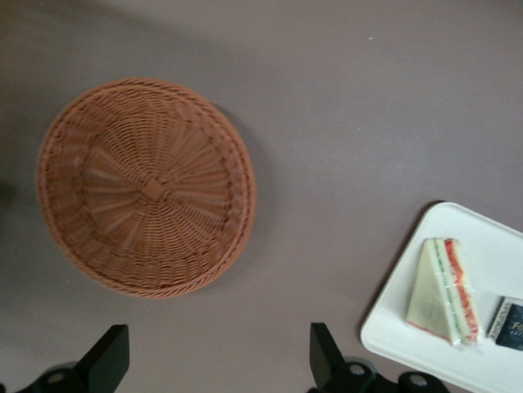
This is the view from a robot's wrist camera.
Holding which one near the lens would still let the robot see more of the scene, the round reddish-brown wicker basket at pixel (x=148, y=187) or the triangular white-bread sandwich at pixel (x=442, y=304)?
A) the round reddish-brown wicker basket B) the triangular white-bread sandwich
B
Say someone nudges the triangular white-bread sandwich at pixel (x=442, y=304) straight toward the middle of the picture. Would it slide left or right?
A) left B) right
A
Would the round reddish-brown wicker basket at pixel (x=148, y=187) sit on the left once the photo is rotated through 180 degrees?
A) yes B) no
B
